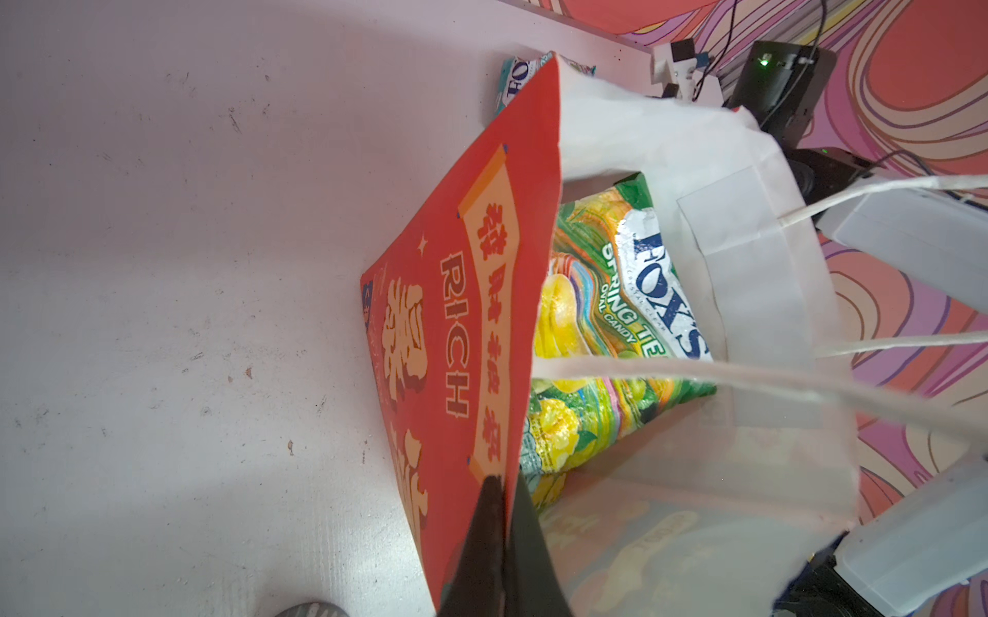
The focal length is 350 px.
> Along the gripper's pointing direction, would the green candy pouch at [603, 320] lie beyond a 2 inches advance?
Yes
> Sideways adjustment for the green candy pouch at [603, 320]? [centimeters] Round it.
Should be 6 centimeters to the right.
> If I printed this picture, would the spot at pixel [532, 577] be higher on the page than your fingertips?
No.
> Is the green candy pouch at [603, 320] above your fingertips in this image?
Yes.
